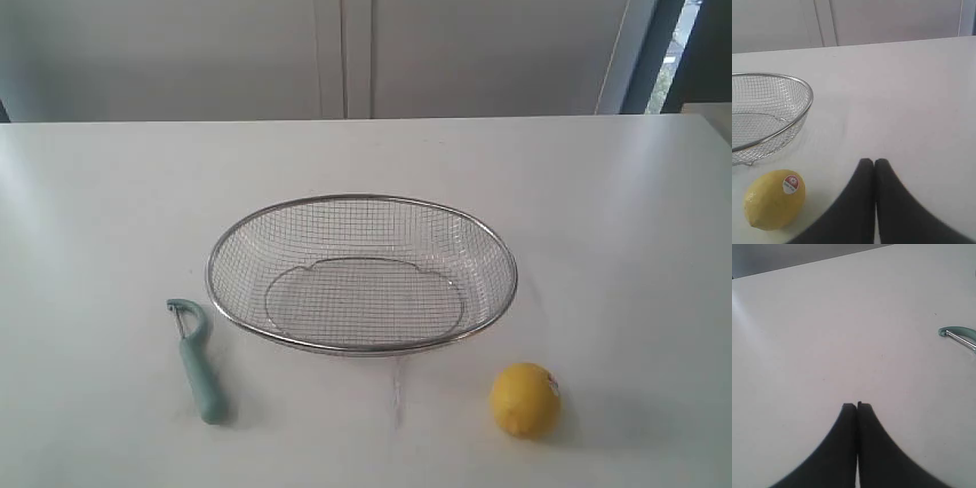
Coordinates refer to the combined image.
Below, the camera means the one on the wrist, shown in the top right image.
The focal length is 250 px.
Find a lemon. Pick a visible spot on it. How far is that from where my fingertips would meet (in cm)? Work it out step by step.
Where the fingertips would meet: pixel (873, 181), depth ~ 12.0 cm
Lemon: pixel (775, 199), depth ~ 24.7 cm
Ahead = object depth - fingertip depth = 24.7 - 12.0 = 12.7 cm
Right of the fingertips ~ -9.4 cm
Down from the fingertips ~ 5.2 cm
Straight-line distance = sqrt(ahead**2 + right**2 + down**2) = sqrt(12.7**2 + (-9.4)**2 + 5.2**2) = 16.6 cm
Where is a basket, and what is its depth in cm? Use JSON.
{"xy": [808, 99], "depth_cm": 37.0}
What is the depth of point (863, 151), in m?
0.357
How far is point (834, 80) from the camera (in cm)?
54.3
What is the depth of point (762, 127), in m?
0.413
